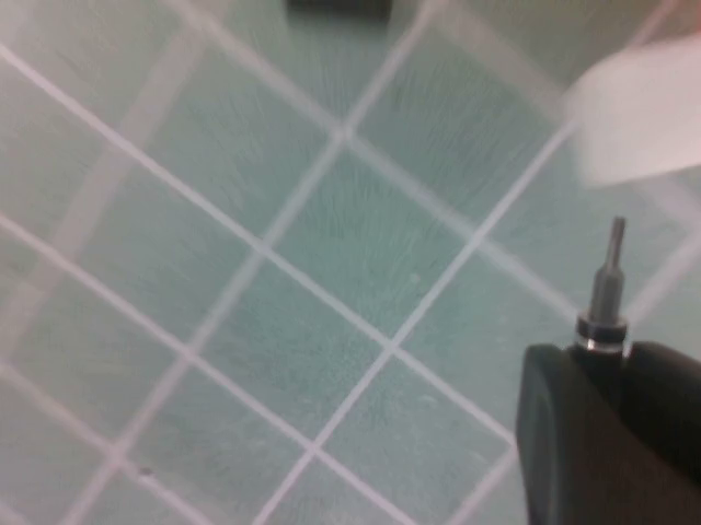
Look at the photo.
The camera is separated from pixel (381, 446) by 210 mm.
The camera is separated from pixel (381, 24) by 188 mm.
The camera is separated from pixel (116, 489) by 220 mm.
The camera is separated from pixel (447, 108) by 192 mm.
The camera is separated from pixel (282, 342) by 208 mm.
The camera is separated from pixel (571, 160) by 192 mm.
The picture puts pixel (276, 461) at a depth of 213 mm.
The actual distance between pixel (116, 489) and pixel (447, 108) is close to 162 mm.
